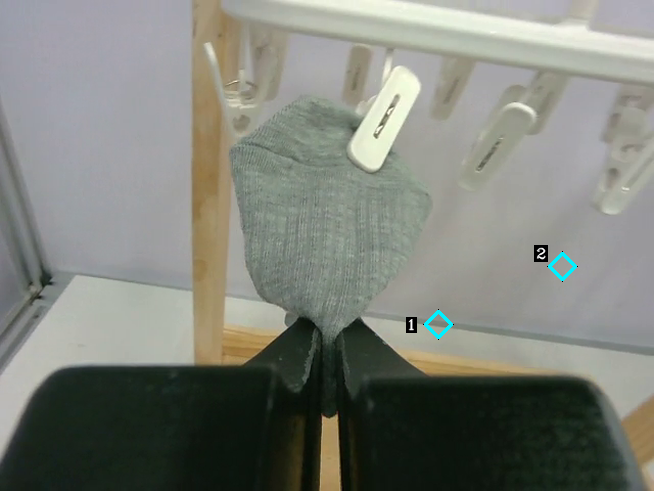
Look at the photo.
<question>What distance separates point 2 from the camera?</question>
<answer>Approx. 65.5 centimetres.</answer>
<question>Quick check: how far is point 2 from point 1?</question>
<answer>Approx. 22.4 centimetres.</answer>
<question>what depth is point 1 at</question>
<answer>Approx. 70.3 centimetres.</answer>
